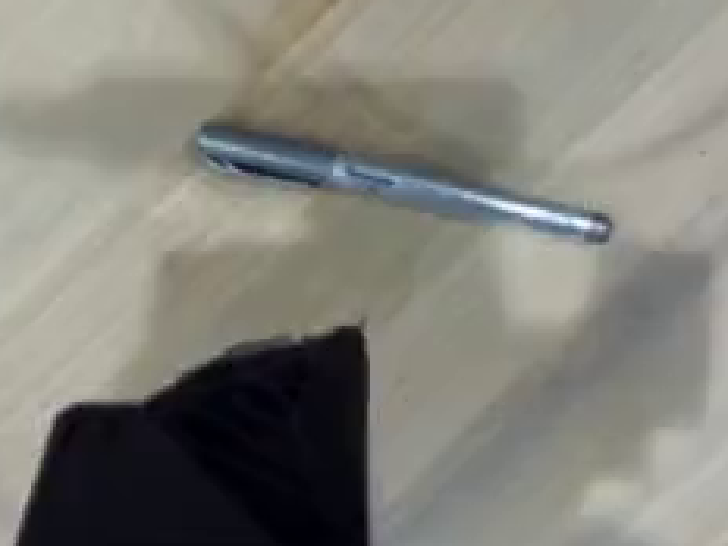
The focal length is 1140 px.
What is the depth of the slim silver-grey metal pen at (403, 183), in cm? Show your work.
Actual span ≈ 14.2 cm
Opposite edges: (197, 142), (612, 225)
Apparent span = √((612 - 197)² + (225 - 142)²) = 423 px
Depth = focal length · actual span / apparent span = 1140 · 14.2 / 423 = 38.3 cm
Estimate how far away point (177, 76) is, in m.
0.38
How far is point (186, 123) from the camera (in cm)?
38.1
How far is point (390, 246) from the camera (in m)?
0.39
